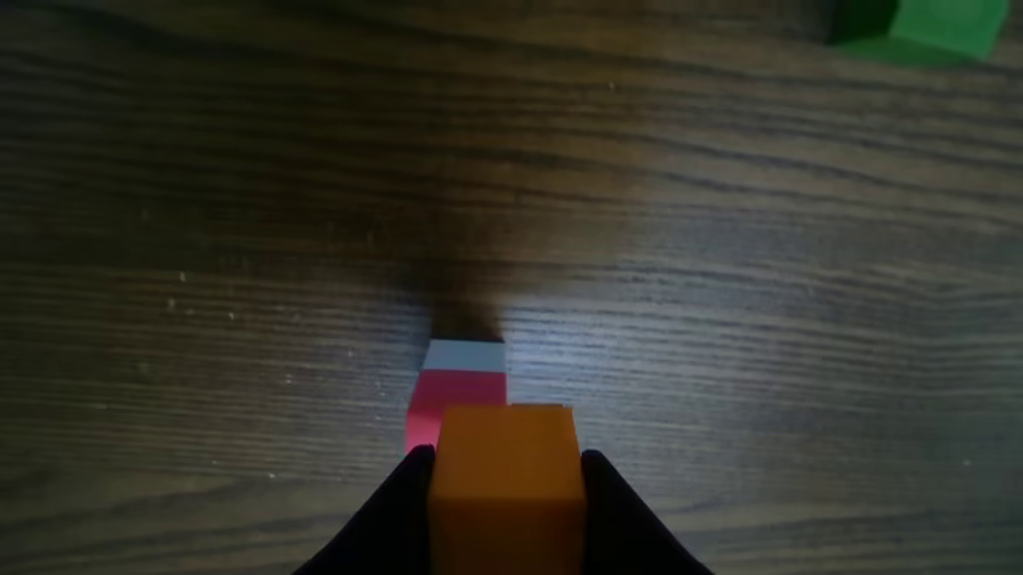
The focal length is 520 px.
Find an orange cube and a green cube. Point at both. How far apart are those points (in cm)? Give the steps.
Orange cube: at (505, 503), depth ≈ 8.2 cm
Green cube: at (911, 32), depth ≈ 12.8 cm
Offset across the image ≈ 14.2 cm
Depth offset = 12.8 - 8.2 = 4.6 cm
Straight-line distance = sqrt(offset across the image^2 + depth offset^2) = sqrt(14.2^2 + 4.6^2) = 14.9 cm
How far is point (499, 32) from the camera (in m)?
0.152
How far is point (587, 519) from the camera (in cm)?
8.3
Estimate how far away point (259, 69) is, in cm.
15.4
